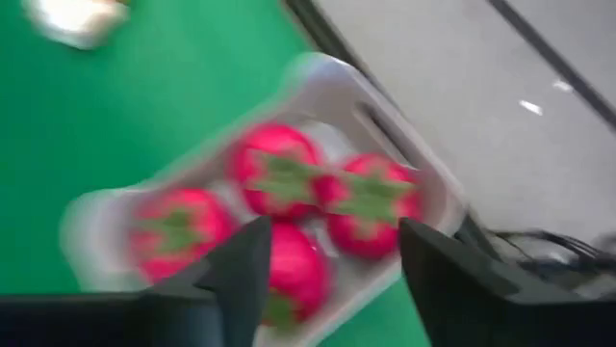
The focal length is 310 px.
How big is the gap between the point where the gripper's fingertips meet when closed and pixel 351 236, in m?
0.09

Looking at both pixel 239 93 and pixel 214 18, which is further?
pixel 214 18

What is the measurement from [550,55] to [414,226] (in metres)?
1.53

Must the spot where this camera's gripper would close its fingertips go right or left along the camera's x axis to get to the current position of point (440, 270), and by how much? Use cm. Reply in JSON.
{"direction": "right", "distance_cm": 2.3}

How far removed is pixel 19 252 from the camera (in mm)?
259

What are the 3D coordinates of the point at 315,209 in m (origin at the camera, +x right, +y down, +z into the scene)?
(0.004, 0.023, 0.210)

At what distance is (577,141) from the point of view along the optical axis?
1.12 meters

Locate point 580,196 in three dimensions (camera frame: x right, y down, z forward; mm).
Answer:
(935, 71, 1069)

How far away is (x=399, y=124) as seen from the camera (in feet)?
0.64

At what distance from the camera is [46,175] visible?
0.912 ft

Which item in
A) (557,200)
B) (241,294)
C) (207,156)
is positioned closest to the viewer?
(241,294)

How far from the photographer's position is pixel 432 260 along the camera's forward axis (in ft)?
0.27

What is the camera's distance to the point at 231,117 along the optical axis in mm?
289

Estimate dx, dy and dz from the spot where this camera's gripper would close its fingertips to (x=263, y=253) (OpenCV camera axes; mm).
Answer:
(-24, 4, -19)

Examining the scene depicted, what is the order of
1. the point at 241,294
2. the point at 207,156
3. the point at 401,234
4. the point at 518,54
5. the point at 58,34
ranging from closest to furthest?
the point at 241,294, the point at 401,234, the point at 207,156, the point at 58,34, the point at 518,54

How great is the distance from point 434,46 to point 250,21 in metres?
1.15

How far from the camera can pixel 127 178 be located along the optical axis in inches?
10.83

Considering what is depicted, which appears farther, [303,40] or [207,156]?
[303,40]

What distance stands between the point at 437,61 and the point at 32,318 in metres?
1.39

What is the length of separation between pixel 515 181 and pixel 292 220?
3.750 ft

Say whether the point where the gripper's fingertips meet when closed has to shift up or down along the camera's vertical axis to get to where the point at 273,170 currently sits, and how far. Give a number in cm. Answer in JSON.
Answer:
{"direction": "up", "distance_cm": 2.2}

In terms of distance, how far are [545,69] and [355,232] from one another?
1427 mm

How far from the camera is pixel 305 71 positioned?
0.705 ft

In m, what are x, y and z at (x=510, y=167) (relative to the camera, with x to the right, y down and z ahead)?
(0.714, -0.029, 1.104)

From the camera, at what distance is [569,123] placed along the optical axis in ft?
3.74

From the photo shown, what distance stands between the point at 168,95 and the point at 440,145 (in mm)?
1039
